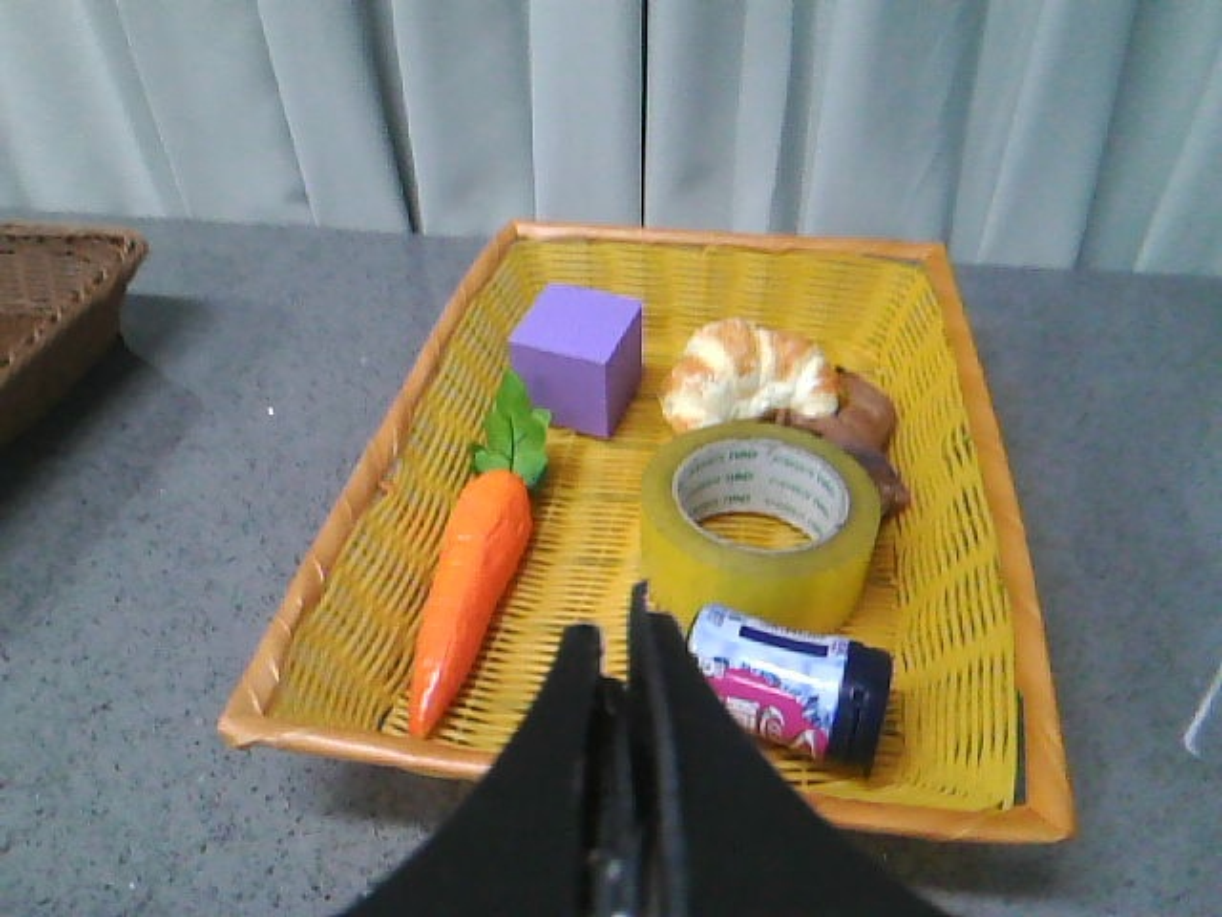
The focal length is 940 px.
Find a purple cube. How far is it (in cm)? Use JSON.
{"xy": [575, 358], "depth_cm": 50.4}
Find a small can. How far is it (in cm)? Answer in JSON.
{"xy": [789, 684], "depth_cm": 35.7}
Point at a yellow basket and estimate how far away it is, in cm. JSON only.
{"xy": [363, 501], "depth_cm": 43.3}
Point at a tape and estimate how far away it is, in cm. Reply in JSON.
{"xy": [758, 518], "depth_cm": 49.6}
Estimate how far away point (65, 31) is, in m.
0.730
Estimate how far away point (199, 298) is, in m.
0.706
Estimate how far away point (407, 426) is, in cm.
48.1
